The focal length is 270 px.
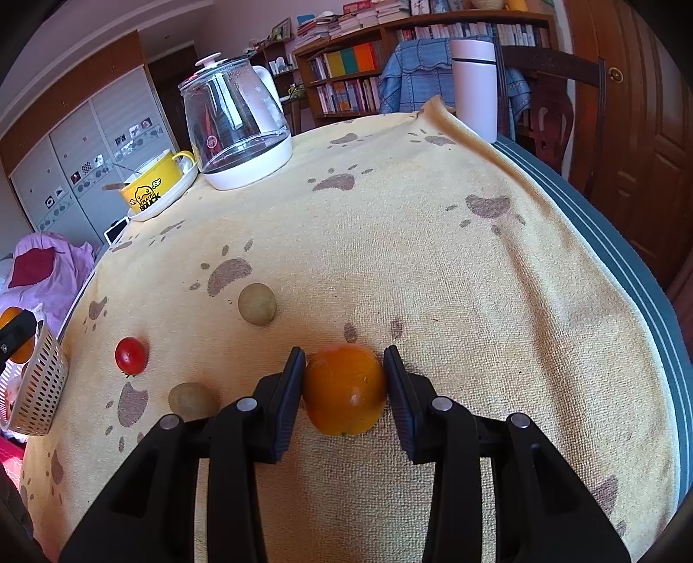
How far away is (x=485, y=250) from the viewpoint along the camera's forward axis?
17.1 cm

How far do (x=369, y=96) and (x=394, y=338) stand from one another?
164.2 cm

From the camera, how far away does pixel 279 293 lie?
0.608 feet

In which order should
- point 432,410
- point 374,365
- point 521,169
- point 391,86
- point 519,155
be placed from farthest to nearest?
point 391,86 > point 519,155 > point 521,169 > point 374,365 > point 432,410

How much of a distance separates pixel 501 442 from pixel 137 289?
1.113ft

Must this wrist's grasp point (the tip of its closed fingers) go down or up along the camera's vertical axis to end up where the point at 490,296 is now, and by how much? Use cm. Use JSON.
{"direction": "up", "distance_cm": 3.0}

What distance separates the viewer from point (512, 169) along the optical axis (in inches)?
8.97

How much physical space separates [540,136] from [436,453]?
1052 mm

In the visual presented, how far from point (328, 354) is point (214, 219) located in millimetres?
253

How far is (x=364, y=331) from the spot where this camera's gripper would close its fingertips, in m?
0.025

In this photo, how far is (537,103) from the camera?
56.5cm

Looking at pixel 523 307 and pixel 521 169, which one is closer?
pixel 523 307

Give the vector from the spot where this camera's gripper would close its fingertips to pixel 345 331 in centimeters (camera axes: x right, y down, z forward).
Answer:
(0.0, -1.0, 2.4)

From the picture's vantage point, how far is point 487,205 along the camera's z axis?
0.203m

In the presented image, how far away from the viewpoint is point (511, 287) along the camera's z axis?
0.145 metres

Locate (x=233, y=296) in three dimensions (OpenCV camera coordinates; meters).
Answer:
(-0.086, 0.008, 0.195)

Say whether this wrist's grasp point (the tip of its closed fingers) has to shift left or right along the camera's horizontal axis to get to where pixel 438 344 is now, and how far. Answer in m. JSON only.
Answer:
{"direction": "right", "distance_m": 0.050}

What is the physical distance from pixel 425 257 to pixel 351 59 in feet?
5.532

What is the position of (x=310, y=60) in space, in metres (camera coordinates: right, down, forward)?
(-0.237, -1.580, 1.371)

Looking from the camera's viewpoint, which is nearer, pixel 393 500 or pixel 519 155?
pixel 393 500

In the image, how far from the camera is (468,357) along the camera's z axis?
12.5cm

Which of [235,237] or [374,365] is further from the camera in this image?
[235,237]

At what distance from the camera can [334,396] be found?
9.3cm

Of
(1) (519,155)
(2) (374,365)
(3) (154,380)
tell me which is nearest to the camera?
(2) (374,365)

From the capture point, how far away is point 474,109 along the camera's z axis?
281 mm

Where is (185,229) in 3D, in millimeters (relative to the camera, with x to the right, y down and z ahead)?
(-196, -69, 283)

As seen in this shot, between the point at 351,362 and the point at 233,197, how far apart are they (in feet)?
1.013
